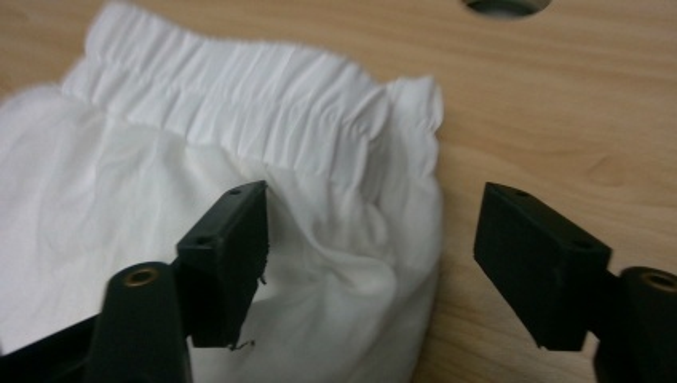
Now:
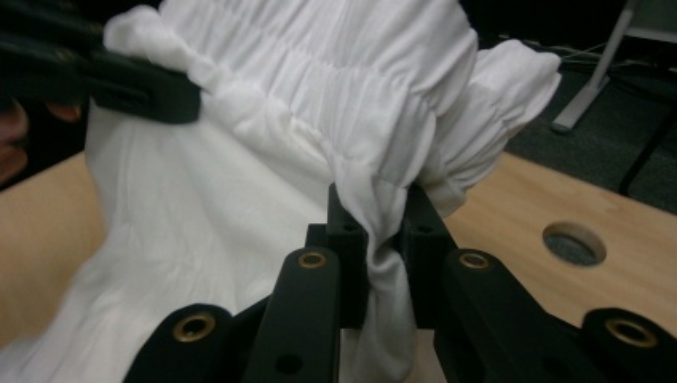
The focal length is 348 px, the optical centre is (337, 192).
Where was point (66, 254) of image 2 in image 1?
out of view
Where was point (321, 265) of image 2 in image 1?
on the gripper
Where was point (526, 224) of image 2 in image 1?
out of view
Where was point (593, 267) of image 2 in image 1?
[531, 15]
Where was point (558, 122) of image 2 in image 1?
out of view
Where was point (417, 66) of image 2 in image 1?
moved
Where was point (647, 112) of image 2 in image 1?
out of view
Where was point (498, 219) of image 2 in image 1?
out of view
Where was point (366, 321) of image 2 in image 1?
moved
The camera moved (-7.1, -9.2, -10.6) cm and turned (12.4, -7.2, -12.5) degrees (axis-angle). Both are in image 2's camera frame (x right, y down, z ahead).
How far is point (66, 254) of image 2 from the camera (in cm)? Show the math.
Same point in image 1: out of view, so can't triangulate
Estimated depth ≈ 35.9 cm
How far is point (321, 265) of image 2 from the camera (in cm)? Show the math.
Same point in image 1: it moves with the camera, so can't triangulate
Estimated depth ≈ 6.9 cm
